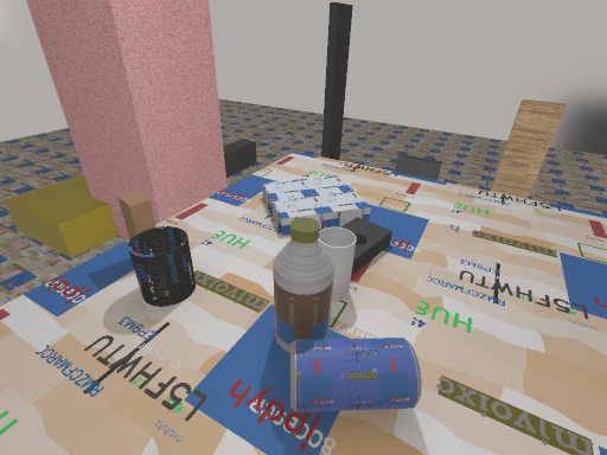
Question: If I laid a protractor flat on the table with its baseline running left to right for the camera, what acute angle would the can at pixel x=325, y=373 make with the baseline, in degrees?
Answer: 3

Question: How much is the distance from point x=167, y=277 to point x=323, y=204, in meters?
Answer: 0.33

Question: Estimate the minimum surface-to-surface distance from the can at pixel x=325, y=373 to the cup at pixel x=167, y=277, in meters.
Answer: 0.19

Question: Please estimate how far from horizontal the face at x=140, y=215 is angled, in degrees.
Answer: 90

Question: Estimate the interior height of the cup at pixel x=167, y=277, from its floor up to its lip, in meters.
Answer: 0.08

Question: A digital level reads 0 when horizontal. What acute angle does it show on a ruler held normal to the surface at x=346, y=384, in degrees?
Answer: 38

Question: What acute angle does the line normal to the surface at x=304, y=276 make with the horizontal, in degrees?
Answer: 32

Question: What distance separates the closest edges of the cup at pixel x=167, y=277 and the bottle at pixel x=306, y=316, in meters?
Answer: 0.14

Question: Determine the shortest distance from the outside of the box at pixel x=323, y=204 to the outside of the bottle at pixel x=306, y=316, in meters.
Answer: 0.20

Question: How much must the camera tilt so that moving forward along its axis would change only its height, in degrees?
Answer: 59

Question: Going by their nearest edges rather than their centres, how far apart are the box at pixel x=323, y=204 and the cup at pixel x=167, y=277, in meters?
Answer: 0.18

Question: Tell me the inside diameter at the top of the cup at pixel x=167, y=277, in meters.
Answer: 0.07

